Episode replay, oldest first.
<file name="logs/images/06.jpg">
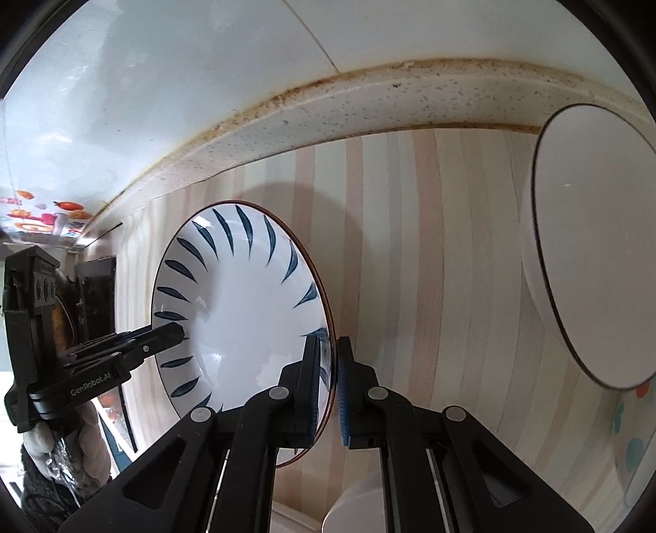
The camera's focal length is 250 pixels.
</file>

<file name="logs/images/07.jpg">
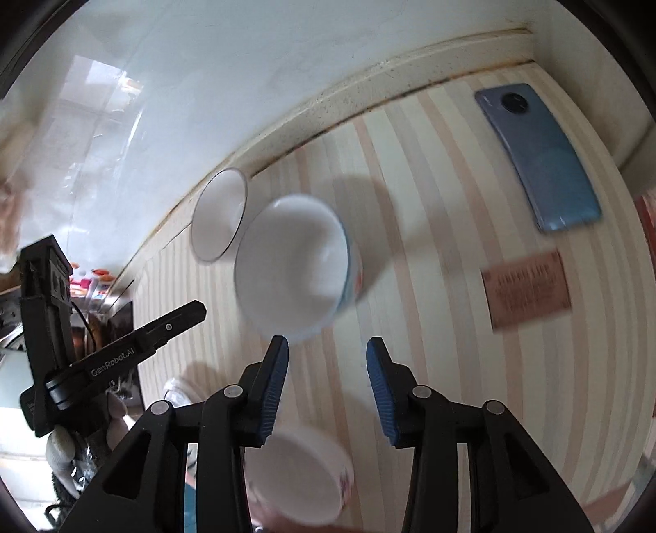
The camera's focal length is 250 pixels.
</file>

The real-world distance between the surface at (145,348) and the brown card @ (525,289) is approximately 0.26 m.
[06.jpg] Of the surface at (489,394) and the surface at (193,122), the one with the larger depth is the surface at (193,122).
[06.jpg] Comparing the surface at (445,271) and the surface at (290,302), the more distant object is the surface at (290,302).
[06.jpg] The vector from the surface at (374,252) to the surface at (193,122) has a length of 0.15 m.
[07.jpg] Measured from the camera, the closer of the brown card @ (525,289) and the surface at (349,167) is the brown card @ (525,289).
